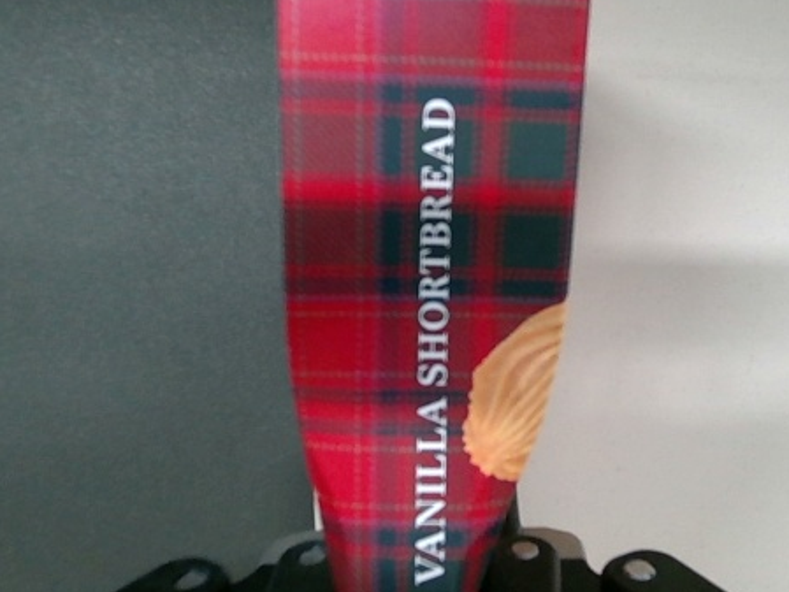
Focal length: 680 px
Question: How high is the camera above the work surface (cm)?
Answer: 22

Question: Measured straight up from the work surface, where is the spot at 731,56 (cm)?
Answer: 0

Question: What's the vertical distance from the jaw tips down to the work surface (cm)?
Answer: 6

